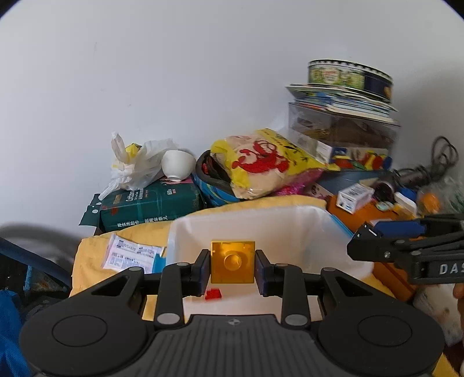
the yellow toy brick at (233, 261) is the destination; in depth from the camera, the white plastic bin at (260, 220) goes closer
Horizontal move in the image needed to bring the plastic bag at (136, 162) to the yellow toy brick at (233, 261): right.
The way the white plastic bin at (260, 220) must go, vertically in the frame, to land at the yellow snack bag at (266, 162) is up.
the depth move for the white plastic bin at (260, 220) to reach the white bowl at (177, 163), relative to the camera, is farther
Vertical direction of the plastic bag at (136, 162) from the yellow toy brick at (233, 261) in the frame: up
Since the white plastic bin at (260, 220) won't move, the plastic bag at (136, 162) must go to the right in the image to meet it.
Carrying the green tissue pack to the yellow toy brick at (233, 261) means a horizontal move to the right in the frame.
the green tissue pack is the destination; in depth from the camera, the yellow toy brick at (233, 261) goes farther
